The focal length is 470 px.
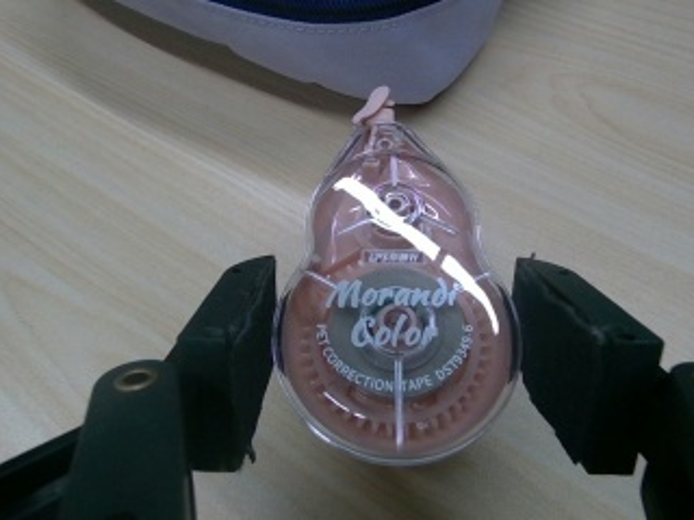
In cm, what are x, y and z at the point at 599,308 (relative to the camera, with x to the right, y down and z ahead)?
(4.2, 0.8, 7.7)

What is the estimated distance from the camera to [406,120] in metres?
0.19

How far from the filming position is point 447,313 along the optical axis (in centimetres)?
8.1

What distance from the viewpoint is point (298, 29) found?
0.502 feet

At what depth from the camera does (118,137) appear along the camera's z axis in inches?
7.44

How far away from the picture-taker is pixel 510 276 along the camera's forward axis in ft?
0.50

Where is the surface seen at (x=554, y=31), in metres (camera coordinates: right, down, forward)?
(0.097, -0.107, 0.218)

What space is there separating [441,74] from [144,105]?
4.84 inches

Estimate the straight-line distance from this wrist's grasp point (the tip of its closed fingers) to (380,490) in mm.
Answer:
54

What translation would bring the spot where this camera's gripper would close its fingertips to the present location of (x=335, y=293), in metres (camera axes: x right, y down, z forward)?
(-0.012, -0.001, -0.029)

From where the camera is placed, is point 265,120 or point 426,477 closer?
point 426,477

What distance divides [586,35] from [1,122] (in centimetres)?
25.9

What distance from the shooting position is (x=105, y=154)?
18.4 centimetres

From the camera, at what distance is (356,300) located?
0.268ft

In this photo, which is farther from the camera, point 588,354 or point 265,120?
point 265,120

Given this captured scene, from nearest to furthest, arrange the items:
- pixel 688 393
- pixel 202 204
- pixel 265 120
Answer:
pixel 688 393 < pixel 202 204 < pixel 265 120

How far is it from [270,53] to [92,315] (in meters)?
0.11

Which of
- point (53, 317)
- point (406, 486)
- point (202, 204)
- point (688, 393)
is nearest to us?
point (688, 393)

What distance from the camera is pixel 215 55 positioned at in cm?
21.4

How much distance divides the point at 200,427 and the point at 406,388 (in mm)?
34

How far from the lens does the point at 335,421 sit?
0.08 metres

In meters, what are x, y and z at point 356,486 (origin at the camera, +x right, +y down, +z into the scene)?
(0.003, 0.059, 0.122)

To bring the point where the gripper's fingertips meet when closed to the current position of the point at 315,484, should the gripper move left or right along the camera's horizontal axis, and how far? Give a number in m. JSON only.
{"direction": "left", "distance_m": 0.018}

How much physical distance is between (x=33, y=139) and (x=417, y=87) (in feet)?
0.50

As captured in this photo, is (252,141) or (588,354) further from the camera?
(252,141)

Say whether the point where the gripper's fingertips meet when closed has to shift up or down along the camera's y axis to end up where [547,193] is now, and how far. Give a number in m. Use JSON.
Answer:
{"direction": "up", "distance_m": 0.030}

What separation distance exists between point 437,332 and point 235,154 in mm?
129
